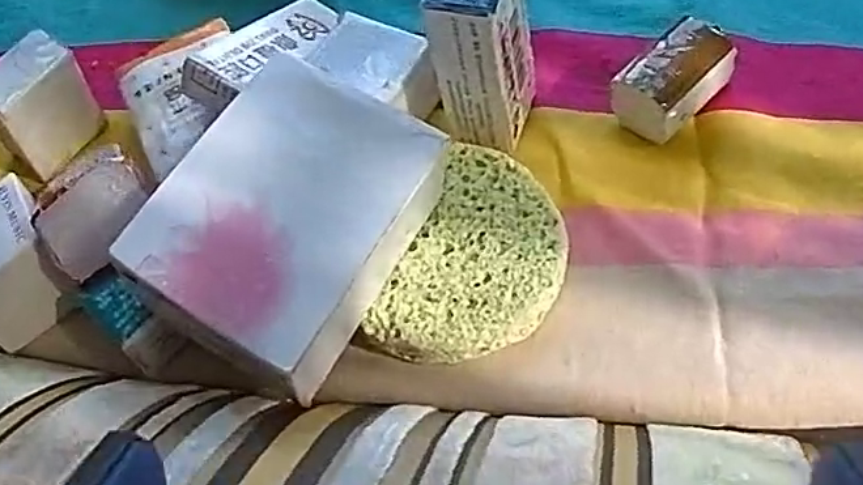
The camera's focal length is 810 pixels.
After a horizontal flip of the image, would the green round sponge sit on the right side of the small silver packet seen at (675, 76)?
yes
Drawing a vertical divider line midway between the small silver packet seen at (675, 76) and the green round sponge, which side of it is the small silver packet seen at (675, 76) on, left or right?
right
